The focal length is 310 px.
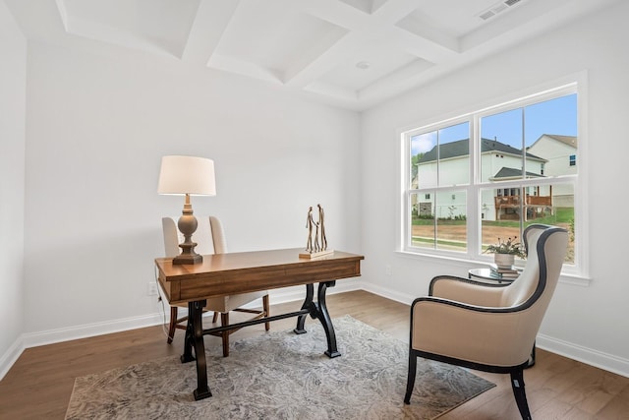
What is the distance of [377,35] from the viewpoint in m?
2.54

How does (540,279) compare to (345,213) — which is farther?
(345,213)

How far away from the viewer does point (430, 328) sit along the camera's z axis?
177 cm

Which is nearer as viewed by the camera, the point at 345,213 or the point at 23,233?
the point at 23,233

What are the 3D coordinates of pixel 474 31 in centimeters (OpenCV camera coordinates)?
(138, -153, 270)

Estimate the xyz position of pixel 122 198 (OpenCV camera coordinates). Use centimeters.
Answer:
(-180, -11, 293)

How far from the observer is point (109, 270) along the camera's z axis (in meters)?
2.88

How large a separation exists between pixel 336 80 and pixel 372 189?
1.50 metres

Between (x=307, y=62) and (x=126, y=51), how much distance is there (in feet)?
5.29

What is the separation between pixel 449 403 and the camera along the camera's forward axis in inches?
71.1

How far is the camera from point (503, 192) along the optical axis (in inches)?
116

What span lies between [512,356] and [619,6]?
248cm

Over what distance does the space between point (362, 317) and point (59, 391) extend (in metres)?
2.46

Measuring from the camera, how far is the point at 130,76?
297 centimetres

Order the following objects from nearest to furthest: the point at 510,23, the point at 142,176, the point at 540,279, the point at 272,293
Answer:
the point at 540,279 → the point at 510,23 → the point at 142,176 → the point at 272,293

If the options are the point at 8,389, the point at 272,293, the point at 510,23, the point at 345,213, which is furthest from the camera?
the point at 345,213

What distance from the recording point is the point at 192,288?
1754 millimetres

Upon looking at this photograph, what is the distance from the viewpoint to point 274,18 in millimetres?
2516

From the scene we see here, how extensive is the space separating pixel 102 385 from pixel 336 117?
3.71m

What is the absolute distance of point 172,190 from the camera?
2.02 meters

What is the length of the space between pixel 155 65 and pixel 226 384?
2867mm

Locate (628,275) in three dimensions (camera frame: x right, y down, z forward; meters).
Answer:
(2.14, 0.45, 2.13)

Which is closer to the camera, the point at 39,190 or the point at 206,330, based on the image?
the point at 206,330
